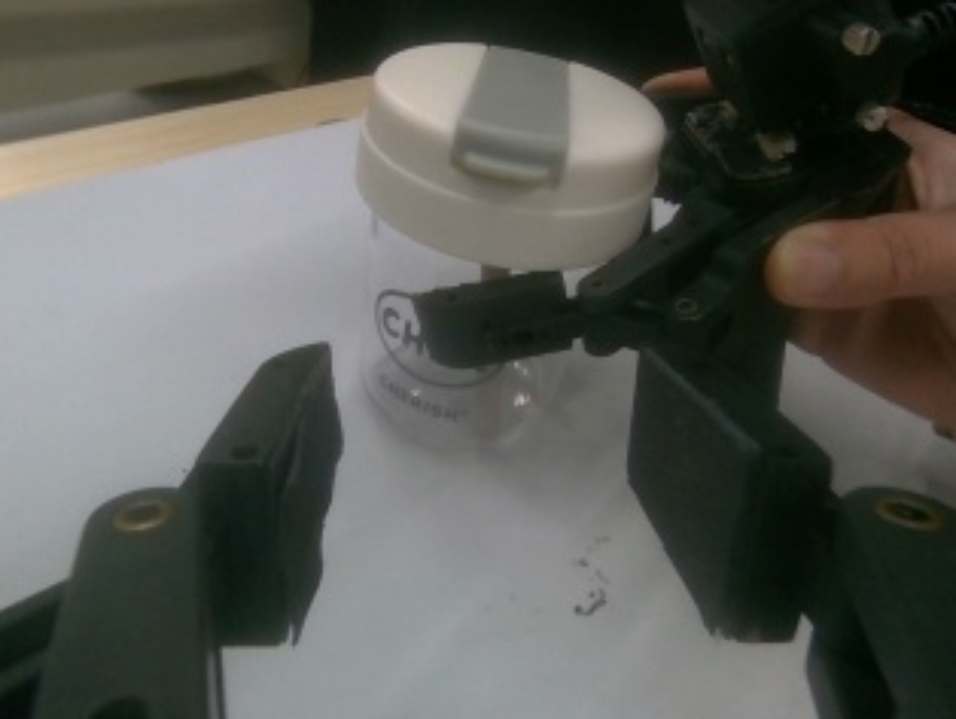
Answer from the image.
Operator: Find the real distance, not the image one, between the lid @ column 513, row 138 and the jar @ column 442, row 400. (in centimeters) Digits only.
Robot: 9.3
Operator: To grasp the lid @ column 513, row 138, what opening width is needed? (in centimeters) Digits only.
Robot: 7.5
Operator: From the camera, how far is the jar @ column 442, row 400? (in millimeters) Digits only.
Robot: 215
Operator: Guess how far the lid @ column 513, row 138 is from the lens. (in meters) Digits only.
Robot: 0.148
